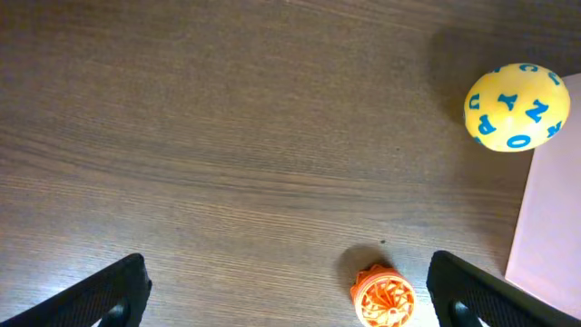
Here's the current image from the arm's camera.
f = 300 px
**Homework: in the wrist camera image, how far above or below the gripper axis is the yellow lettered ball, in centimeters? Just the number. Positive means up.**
2.1

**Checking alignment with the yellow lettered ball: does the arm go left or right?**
right

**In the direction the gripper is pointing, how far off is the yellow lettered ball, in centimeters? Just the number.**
12.7

